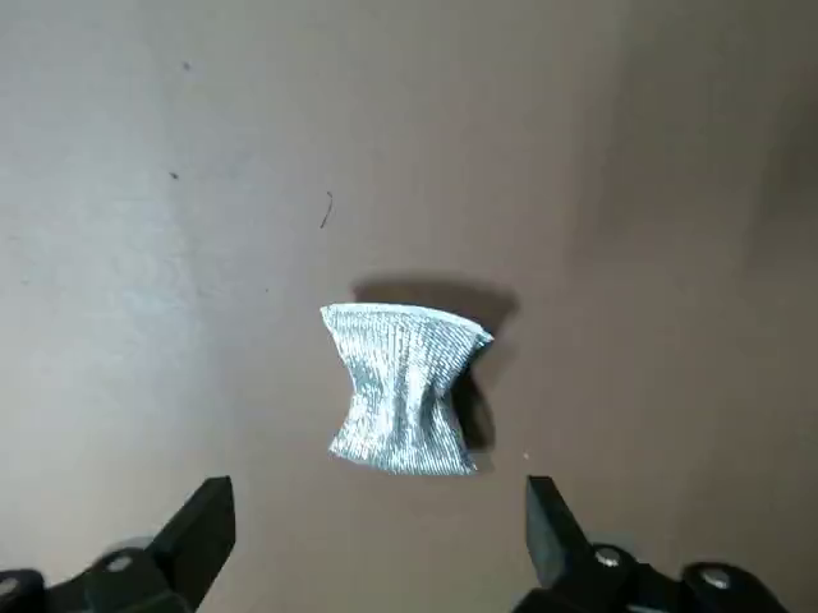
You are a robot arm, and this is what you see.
- Determine, in the wrist camera frame, whether the TCP must shift up or down to point straight at the silver sponge cloth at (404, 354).
- The gripper, to aim squarely at the silver sponge cloth, must move in the image up.
- How deep is the silver sponge cloth relative to the fingertips, in the gripper's pointing direction in mm?
- Depth-wise, along the approach, the silver sponge cloth lies in front of the fingers by 145 millimetres.
- Sideways adjustment for the silver sponge cloth in mm?
- The side-to-side move that centers the gripper on the silver sponge cloth is 4 millimetres right.
